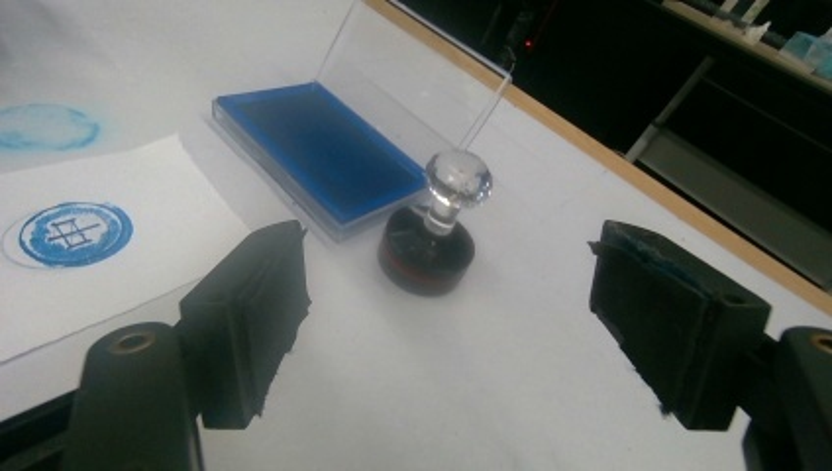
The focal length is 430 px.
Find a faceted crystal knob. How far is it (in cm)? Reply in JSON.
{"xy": [458, 169], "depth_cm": 20.4}
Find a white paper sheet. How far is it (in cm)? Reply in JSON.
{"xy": [148, 181], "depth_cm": 23.5}
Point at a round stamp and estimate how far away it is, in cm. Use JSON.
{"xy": [77, 232], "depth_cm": 20.0}
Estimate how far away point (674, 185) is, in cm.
154.0
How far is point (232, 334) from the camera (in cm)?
6.5
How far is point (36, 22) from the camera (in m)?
0.30
